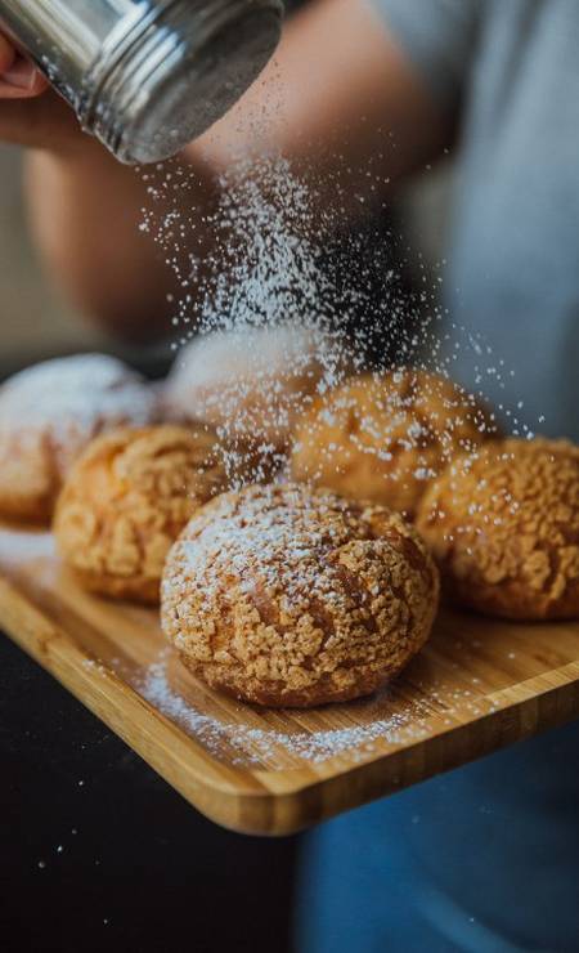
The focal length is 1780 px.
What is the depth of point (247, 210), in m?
0.455
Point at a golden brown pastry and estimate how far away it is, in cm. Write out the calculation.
Pixel: (297, 595)
Endpoints: (164, 593), (436, 598)
Size in the image = √((436 − 164)² + (598 − 593)²) = 272 px
Actual size ≈ 7.3 cm
Distance = focal length × actual size ÷ size in the image = 1780 × 7.3 ÷ 272 = 47.8 cm
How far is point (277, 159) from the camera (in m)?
0.456
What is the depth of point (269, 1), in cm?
38.7
